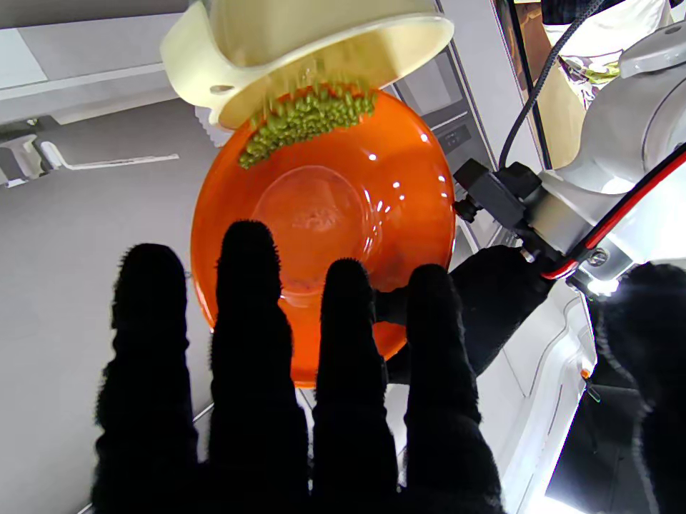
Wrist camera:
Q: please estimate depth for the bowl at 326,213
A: Around 0.256 m.
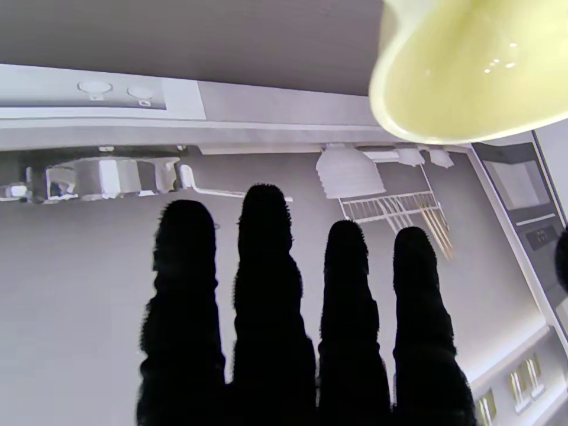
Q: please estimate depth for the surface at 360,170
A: Around 0.463 m.
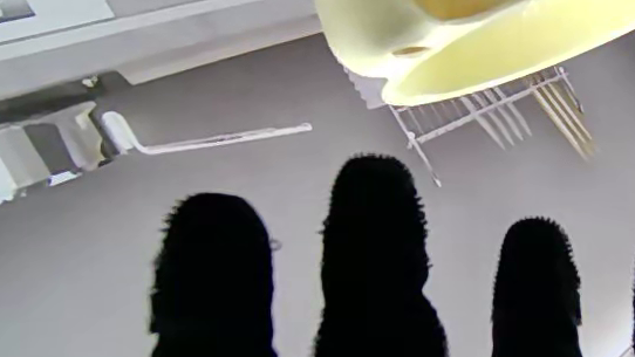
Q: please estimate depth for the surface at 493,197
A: Around 0.537 m.
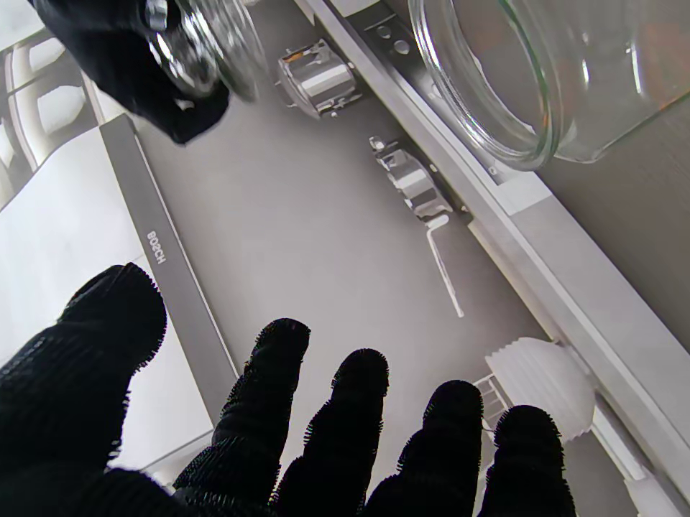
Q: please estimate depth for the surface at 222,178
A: Around 0.551 m.
